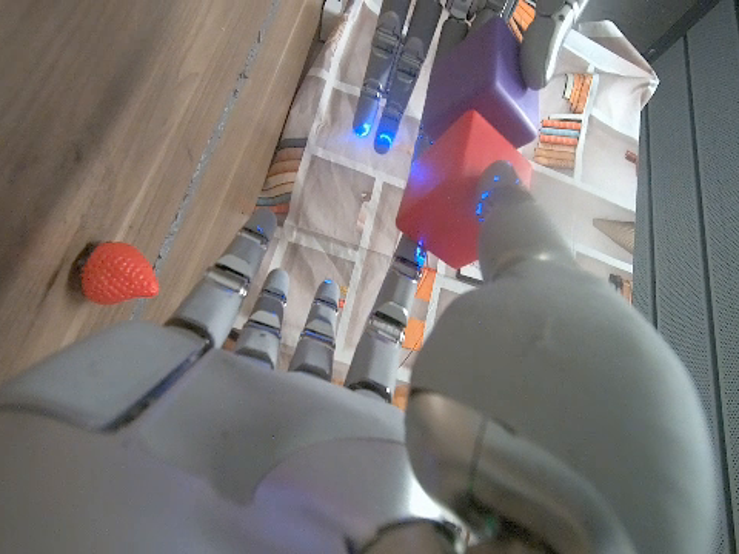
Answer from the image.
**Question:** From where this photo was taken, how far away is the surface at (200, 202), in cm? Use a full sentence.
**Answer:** The range from the camera to the surface at (200, 202) is 39.6 cm.

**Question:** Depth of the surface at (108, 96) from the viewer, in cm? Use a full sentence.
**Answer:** The distance between the lens and the surface at (108, 96) is 21.2 cm.

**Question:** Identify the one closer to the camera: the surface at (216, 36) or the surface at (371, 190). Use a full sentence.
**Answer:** The nearer to the camera, of the surface at (216, 36) and the surface at (371, 190), is the surface at (216, 36).

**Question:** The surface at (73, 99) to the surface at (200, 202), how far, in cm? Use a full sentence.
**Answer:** distance from the surface at (73, 99) to the surface at (200, 202) is roughly 21.3 cm

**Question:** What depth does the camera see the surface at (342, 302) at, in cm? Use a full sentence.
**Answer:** The estimated depth of the surface at (342, 302) from the camera is 63.6 cm.

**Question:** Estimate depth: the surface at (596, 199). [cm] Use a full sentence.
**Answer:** Measured from the camera, the surface at (596, 199) is 82.0 cm away.

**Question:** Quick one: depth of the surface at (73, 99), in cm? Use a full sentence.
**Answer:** The surface at (73, 99) lies at roughly 18.6 cm from the camera.

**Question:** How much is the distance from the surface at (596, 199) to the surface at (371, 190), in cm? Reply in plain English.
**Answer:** Straight-line distance, the surface at (596, 199) to the surface at (371, 190): 53.2 cm.

